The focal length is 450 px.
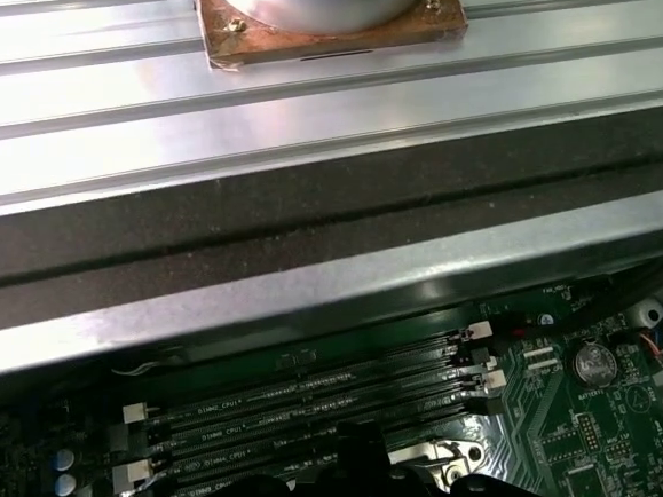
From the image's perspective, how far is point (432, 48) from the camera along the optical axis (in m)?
0.281

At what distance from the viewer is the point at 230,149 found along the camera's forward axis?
0.251 metres

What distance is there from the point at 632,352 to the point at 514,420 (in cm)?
7.0

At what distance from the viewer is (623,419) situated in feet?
0.659

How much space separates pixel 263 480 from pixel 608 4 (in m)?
0.364

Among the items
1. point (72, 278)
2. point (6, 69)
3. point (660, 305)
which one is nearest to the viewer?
point (72, 278)

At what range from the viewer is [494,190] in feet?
0.202

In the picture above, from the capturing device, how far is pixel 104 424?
183 mm

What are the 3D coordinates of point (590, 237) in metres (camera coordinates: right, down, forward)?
(0.036, -0.002, 0.062)

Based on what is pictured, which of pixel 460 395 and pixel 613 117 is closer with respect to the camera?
pixel 613 117

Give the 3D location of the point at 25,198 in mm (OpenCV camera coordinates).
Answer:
(-157, -26, 234)

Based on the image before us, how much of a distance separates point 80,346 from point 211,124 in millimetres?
222

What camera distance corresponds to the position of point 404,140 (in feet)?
0.858

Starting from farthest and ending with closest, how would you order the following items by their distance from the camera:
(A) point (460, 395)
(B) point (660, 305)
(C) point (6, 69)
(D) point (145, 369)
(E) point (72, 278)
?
(C) point (6, 69)
(B) point (660, 305)
(A) point (460, 395)
(D) point (145, 369)
(E) point (72, 278)

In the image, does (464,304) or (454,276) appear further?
(464,304)

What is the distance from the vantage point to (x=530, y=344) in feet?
0.681

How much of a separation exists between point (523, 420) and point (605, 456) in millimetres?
40

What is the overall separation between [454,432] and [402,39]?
223 mm

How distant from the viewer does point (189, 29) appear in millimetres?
272

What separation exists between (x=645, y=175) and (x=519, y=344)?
15.8 cm

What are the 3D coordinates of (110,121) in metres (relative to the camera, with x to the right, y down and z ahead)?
(-0.121, -0.070, 0.251)

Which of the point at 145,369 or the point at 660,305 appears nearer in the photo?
the point at 145,369

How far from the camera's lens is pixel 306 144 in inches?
10.07
